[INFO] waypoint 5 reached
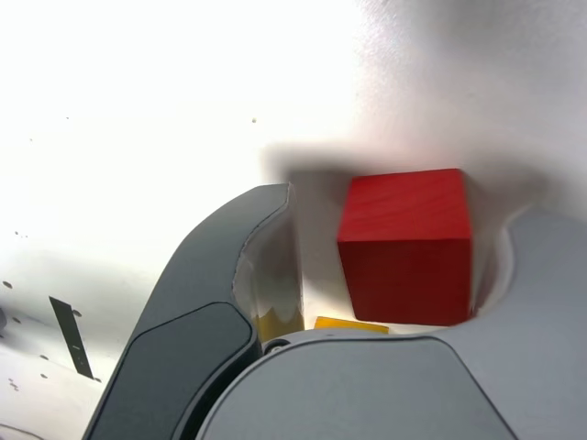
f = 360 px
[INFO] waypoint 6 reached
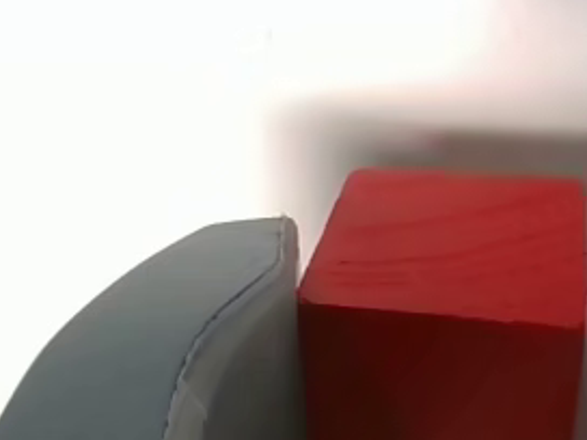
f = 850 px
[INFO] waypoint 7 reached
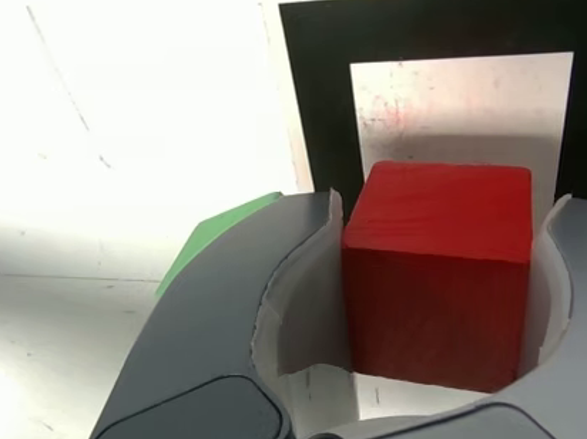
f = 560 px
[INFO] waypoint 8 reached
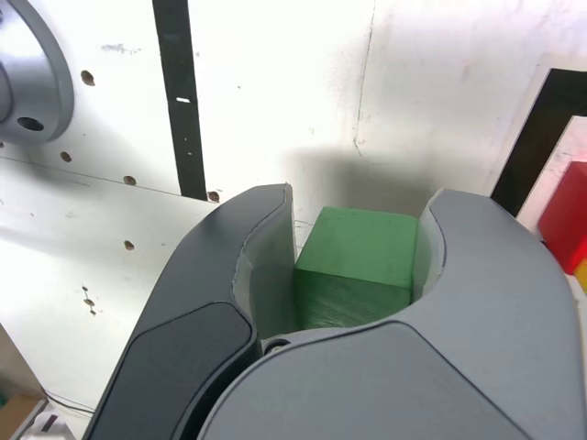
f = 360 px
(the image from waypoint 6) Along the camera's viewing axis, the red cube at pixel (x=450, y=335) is 4.4in out.
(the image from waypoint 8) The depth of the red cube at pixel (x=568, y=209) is 6.6in.
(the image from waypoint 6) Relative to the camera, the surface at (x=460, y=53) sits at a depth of 6.7in.
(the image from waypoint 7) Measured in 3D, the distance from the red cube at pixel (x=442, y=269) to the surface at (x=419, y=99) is 2.8in.
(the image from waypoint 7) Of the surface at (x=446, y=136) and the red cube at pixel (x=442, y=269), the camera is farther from the surface at (x=446, y=136).
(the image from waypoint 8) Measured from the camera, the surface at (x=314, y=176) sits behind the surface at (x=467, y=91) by 1.9in.
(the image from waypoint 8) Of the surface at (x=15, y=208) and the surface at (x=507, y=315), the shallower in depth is the surface at (x=507, y=315).
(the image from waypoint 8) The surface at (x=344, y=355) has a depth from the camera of 2.3in.
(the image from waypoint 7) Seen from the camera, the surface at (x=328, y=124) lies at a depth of 7.0in.
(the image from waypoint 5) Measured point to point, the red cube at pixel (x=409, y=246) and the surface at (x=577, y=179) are 2.6in apart.
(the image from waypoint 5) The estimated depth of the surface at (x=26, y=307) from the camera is 12.5in.
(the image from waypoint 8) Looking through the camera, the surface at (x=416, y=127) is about 7.2in away.
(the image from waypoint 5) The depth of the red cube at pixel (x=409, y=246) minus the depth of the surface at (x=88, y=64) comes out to -1.5in.
